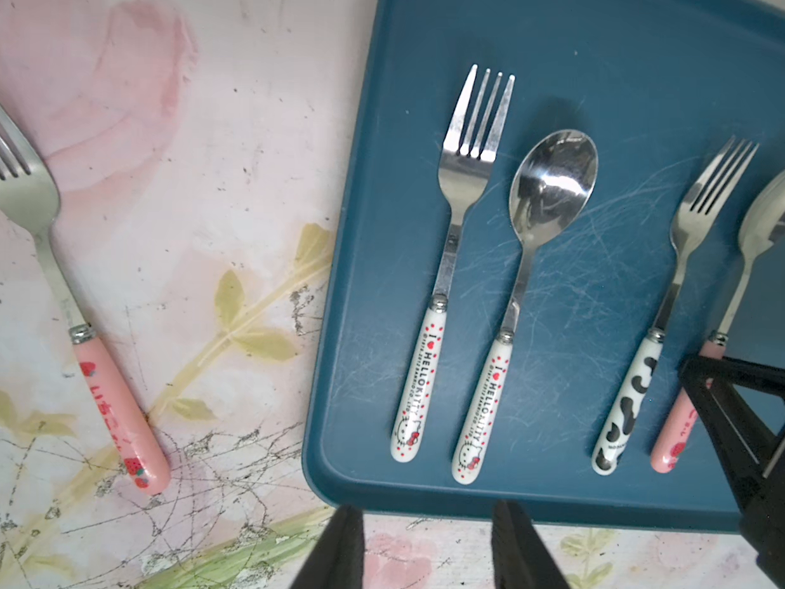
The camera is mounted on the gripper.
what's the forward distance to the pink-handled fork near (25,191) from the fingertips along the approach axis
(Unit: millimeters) 106 mm.
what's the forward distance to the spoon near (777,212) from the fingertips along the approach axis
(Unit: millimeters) 142 mm.
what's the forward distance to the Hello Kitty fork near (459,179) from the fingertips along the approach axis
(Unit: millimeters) 127 mm.
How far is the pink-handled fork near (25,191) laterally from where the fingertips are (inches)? Left 6.4 in.
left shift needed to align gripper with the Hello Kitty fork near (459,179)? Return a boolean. False
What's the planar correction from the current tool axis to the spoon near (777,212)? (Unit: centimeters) Right 17.2 cm, up 2.4 cm.
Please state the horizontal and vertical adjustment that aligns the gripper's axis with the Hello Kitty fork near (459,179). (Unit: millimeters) Right 13 mm, up 43 mm.
